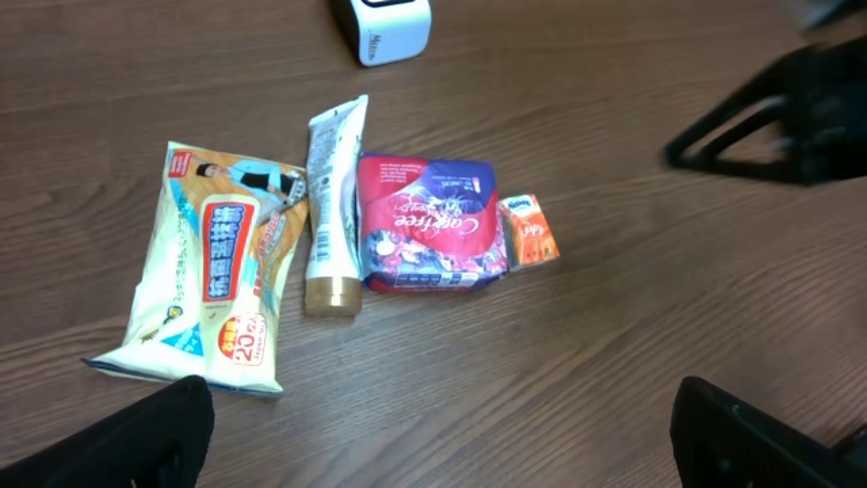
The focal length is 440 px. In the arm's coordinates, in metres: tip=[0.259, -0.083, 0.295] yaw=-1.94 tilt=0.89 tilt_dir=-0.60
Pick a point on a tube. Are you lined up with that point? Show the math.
Tube: pixel (332, 293)
Where the gripper would land if lowered vertically: (334, 421)
Error right in the picture ≈ -0.014 m
Error up in the picture ≈ 0.097 m
Picture right, in the arm's axes = (cos(yaw), sin(yaw)) = (cos(-1.94), sin(-1.94)) = (-0.361, -0.933)
Picture up, in the arm's axes = (-sin(yaw), cos(yaw)) = (0.933, -0.361)
Move = error right × picture right + error up × picture up = -0.014 × (-0.361, -0.933) + 0.097 × (0.933, -0.361) = (0.096, -0.022) m
Target = tip + move = (0.259, -0.083) + (0.096, -0.022) = (0.355, -0.105) m
Distance to move = √(0.096² + (-0.022)²) = 0.098 m
Lined up (within 0.02 m)? 0.098 ≥ 0.02, so no
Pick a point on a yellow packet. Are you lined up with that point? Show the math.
Yellow packet: pixel (233, 197)
Where the gripper would land if lowered vertically: (334, 421)
Error right in the picture ≈ -0.103 m
Error up in the picture ≈ 0.174 m
Picture right, in the arm's axes = (cos(yaw), sin(yaw)) = (cos(-1.94), sin(-1.94)) = (-0.361, -0.933)
Picture up, in the arm's axes = (-sin(yaw), cos(yaw)) = (0.933, -0.361)
Move = error right × picture right + error up × picture up = -0.103 × (-0.361, -0.933) + 0.174 × (0.933, -0.361) = (0.200, 0.033) m
Target = tip + move = (0.259, -0.083) + (0.200, 0.033) = (0.459, -0.050) m
Distance to move = √(0.200² + 0.033²) = 0.203 m
Lined up (within 0.02 m)? 0.203 ≥ 0.02, so no
